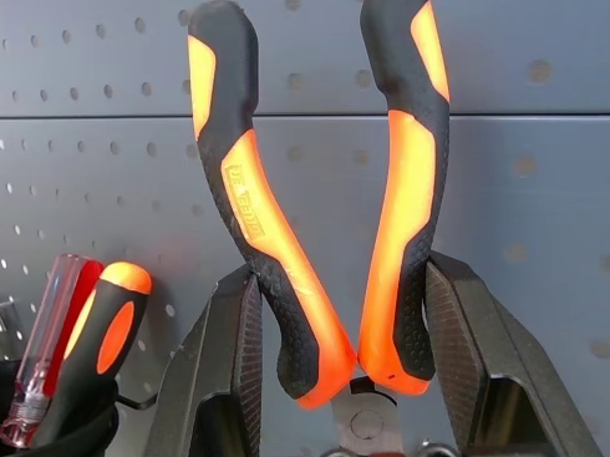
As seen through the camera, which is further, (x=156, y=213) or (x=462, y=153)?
(x=156, y=213)

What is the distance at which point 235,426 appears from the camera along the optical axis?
84mm

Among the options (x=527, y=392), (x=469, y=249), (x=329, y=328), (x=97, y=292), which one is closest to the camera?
(x=527, y=392)

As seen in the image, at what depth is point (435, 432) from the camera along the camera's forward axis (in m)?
0.175

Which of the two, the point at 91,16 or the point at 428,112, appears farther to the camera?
the point at 91,16

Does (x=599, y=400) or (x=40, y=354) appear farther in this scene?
(x=40, y=354)

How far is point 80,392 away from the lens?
0.199m

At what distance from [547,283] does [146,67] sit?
170 mm

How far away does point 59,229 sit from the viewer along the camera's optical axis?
0.858ft

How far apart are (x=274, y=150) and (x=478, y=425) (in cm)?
12.1

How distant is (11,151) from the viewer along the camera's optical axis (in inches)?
10.55

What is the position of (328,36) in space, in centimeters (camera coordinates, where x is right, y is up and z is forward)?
(0.7, 6.2, 15.9)

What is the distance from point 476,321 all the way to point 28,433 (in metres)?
0.204

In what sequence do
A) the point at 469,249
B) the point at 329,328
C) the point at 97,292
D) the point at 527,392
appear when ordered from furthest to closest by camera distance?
the point at 97,292 > the point at 469,249 > the point at 329,328 > the point at 527,392

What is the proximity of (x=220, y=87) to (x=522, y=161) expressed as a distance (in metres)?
0.086

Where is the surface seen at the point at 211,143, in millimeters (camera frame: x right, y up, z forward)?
(-20, 18, 107)

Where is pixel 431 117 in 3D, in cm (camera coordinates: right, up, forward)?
(2.7, 2.3, 10.3)

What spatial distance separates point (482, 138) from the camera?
5.57 inches

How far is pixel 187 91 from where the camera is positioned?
0.637ft

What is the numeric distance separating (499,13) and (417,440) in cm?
14.5

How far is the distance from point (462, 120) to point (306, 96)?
2.10 inches

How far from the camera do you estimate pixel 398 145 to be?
0.347ft

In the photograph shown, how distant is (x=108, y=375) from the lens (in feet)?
0.676
